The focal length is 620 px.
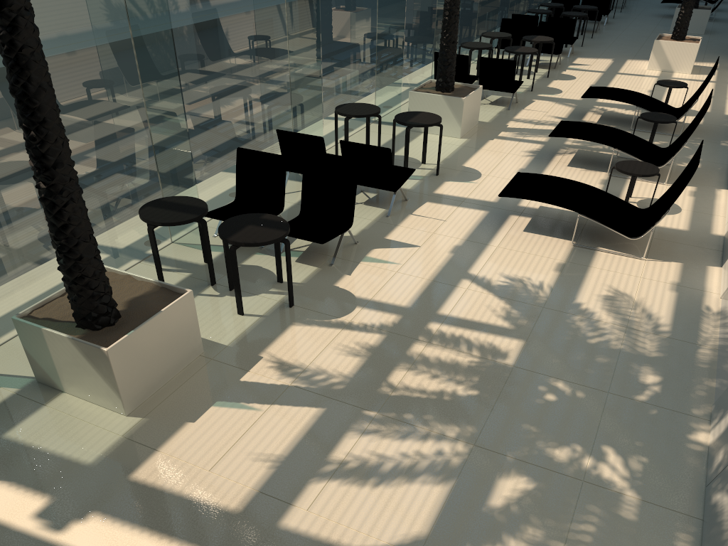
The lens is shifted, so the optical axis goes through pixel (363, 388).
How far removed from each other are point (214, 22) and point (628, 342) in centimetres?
569

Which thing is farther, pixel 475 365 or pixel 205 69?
pixel 205 69

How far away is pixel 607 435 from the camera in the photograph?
4.86 metres

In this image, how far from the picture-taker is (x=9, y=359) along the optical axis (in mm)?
5533

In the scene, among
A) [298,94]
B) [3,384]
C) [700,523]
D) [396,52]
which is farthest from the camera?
[396,52]

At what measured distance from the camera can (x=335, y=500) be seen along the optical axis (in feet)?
14.1

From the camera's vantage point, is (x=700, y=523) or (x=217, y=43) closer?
(x=700, y=523)

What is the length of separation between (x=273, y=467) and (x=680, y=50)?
1547cm

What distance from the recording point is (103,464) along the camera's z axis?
4.54 m

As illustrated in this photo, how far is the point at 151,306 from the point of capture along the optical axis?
16.6 feet

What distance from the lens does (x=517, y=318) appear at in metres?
6.17

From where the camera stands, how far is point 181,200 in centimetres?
645

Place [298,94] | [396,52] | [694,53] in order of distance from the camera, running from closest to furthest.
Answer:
[298,94]
[396,52]
[694,53]

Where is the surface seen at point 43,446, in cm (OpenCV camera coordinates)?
(-242, 44, 468)

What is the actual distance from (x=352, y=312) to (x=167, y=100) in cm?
285

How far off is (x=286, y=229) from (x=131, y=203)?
1.96 m

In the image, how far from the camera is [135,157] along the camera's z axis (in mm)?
6508

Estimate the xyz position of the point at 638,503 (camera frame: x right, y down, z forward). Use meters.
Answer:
(1.91, 0.80, 4.32)

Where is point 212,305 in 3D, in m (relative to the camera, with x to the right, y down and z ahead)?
(-1.53, -0.84, 6.30)

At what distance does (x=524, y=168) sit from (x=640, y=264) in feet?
10.6

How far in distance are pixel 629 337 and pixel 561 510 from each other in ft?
8.04

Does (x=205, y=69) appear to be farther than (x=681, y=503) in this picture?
Yes

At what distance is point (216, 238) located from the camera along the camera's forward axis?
7498mm
